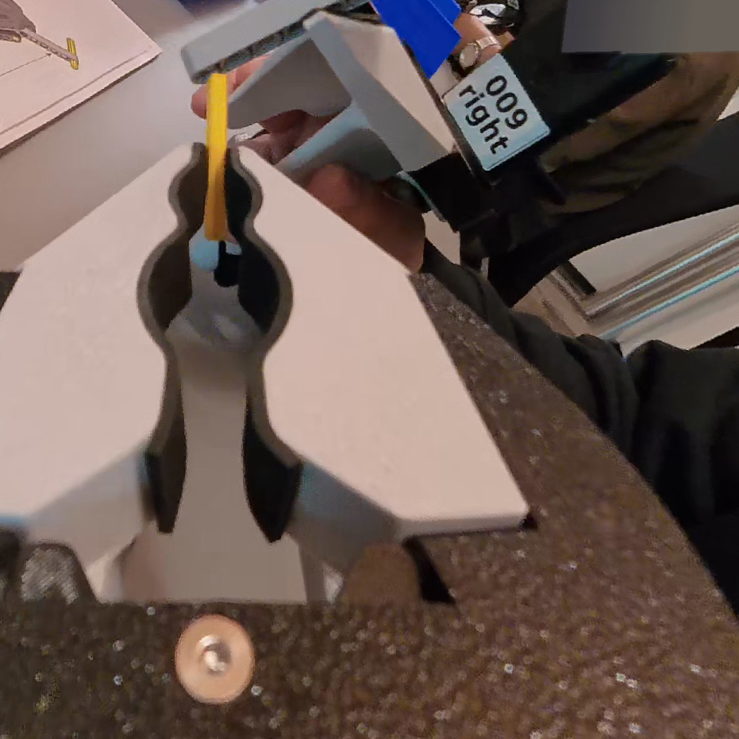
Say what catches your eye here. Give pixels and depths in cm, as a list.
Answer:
- thin yellow axle (216, 159): 12.5 cm

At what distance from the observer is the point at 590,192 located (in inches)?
47.09

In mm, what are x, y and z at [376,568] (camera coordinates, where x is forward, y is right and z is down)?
(67, 0, 17)

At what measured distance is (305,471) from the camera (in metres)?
0.07

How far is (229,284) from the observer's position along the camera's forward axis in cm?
28.8

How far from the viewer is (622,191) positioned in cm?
120.9

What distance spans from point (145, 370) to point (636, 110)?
1.11m

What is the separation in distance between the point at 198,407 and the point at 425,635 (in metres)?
0.21

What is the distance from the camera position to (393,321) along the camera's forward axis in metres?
0.09

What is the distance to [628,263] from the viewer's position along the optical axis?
13.959ft

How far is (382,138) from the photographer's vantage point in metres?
0.17

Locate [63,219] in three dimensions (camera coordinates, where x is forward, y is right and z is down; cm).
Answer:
(23.8, -12.5, -6.0)

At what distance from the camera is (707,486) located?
0.40 metres
